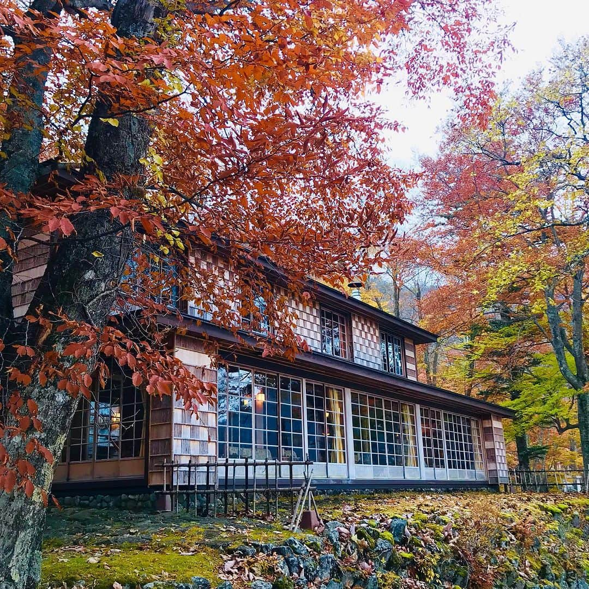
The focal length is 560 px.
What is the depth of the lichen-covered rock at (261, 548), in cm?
655.9
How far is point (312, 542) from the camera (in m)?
7.215
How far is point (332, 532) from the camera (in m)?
7.746
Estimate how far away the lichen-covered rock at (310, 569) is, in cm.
675.4
